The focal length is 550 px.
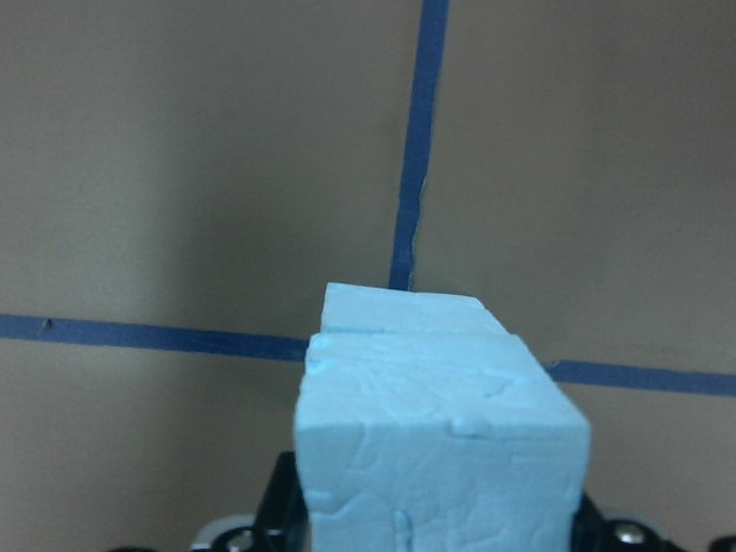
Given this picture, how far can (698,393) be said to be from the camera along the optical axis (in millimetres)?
237

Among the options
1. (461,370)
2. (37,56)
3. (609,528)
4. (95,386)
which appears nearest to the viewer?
(609,528)

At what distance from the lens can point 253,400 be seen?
232 millimetres

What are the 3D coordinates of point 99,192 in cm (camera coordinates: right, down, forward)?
(-10.4, -3.2, 21.4)

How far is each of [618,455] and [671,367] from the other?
1.77 inches

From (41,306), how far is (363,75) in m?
0.157

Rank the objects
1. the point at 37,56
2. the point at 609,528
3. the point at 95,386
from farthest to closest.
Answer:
the point at 95,386, the point at 37,56, the point at 609,528

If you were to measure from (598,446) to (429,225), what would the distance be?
0.406 ft

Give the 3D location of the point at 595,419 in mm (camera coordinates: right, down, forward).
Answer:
(98, 62, 238)

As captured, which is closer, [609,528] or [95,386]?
[609,528]

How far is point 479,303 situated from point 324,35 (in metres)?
0.118

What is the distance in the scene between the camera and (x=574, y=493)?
119 mm

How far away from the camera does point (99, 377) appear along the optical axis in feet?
0.747

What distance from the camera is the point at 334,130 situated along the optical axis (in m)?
0.212

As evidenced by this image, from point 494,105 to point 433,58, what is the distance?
1.14 inches

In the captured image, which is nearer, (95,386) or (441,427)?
(441,427)

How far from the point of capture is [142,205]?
0.706 ft

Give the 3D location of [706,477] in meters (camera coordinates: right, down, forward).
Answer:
(0.152, 0.090, 0.245)

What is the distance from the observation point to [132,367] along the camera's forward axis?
0.227m

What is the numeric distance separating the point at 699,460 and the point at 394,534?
191 mm

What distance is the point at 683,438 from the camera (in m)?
0.241

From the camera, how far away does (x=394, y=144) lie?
0.700 feet

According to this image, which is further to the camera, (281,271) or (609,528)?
(281,271)
